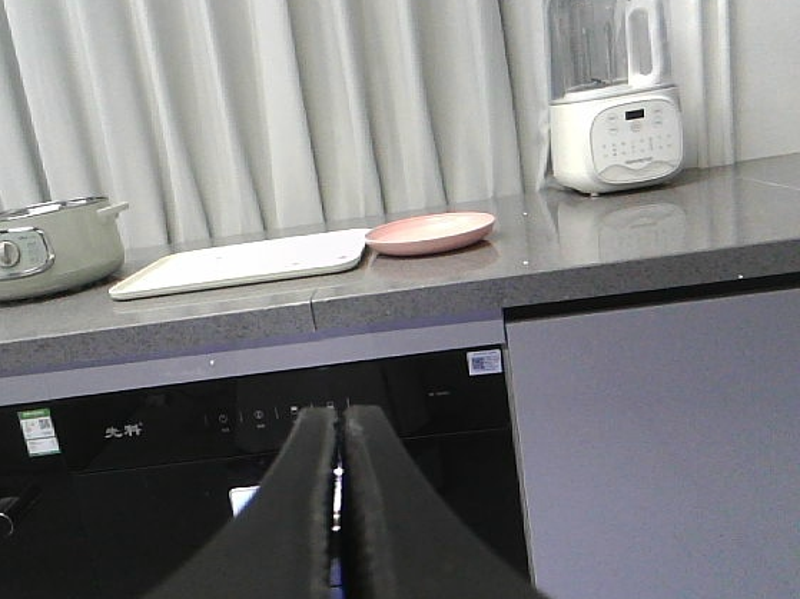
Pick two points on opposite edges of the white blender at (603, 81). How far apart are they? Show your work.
Real size ≈ 21.5 cm
Endpoints: (552, 85), (670, 76)
Size in the image = √((670 − 552)² + (85 − 76)²) = 118 px
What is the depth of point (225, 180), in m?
1.481
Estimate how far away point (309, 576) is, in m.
0.070
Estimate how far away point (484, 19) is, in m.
1.341
